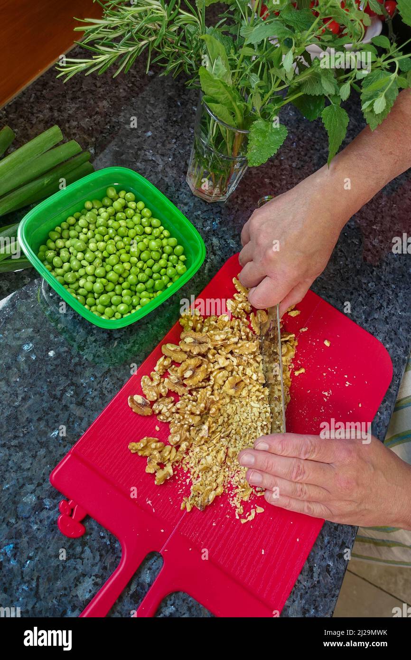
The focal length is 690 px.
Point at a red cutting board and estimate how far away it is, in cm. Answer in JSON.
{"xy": [216, 532], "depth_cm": 70.6}
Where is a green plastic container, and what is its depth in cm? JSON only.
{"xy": [97, 191], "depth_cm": 74.9}
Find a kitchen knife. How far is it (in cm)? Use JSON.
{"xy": [273, 361], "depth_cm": 74.6}
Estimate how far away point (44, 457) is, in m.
0.71
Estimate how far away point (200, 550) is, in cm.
69.7
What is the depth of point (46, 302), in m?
0.75
